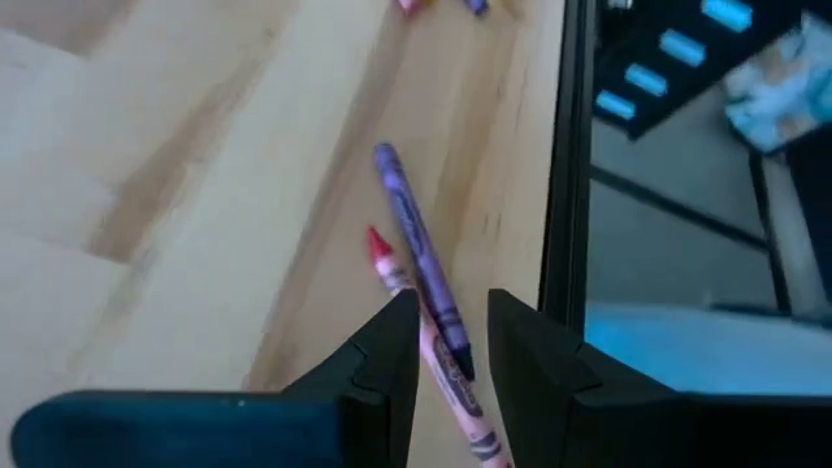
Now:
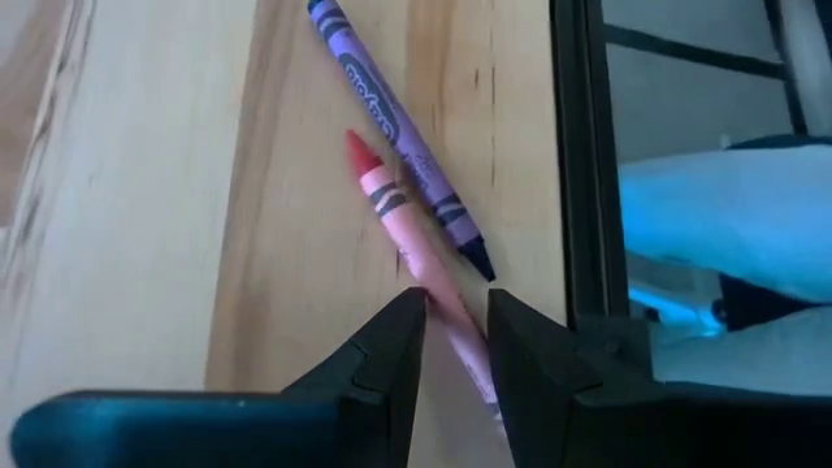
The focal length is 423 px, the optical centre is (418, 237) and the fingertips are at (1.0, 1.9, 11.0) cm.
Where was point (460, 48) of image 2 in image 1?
[479, 195]
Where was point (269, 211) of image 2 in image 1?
[312, 291]
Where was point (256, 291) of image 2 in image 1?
[288, 353]
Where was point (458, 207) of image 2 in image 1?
[455, 317]
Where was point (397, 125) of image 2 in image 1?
[422, 246]
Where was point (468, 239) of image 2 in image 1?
[459, 343]
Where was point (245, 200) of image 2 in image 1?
[296, 280]
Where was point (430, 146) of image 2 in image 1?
[443, 267]
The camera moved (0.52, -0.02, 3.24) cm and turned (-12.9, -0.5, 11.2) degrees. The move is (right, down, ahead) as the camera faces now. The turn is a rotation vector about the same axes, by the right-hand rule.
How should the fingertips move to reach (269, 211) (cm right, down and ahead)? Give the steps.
In image 1: (312, 291)
Lens distortion: small
With the camera's turn undone = (312, 291) rotated by (12.9, 0.5, -11.2) degrees = (320, 215)
Disparity in x = 320 - 269 = 51 px
Pixels from centre = 320 - 418 = -98 px
Depth = (focal length · move right - pixels from centre · move ahead) / disparity = (423 · 0.52 - (-98) · 3.24) / 51 = (219.96 - (-317.52)) / 51 = 537.48 / 51 = 10.5 cm
Right of the camera = (x - centre x) · depth / focal length = (269 - 418) · 10.5 / 423 = -3.7 cm
Down from the camera = (y - centre y) · depth / focal length = (211 - 237) · 10.5 / 423 = -0.6 cm
Offset = (right, down, depth) - fingertips = (-3.7, -0.6, 10.5) - (1.0, 1.9, 11.0) = (-4.7, -2.5, -0.5) cm
Is that point where the fingertips would close? no
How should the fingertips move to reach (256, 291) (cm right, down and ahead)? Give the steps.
In image 1: (288, 353)
Lens distortion: small
With the camera's turn undone = (288, 353) rotated by (12.9, 0.5, -11.2) degrees = (312, 277)
Disparity in x = 312 - 256 = 56 px
Pixels from centre = 312 - 418 = -106 px
Depth = (focal length · move right - pixels from centre · move ahead) / disparity = (423 · 0.52 - (-106) · 3.24) / 56 = (219.96 - (-343.44)) / 56 = 563.4 / 56 = 10.1 cm
Right of the camera = (x - centre x) · depth / focal length = (256 - 418) · 10.1 / 423 = -3.9 cm
Down from the camera = (y - centre y) · depth / focal length = (291 - 237) · 10.1 / 423 = 1.3 cm
Offset = (right, down, depth) - fingertips = (-3.9, 1.3, 10.1) - (1.0, 1.9, 11.0) = (-4.9, -0.6, -0.9) cm
Is that point where the fingertips would close? maybe
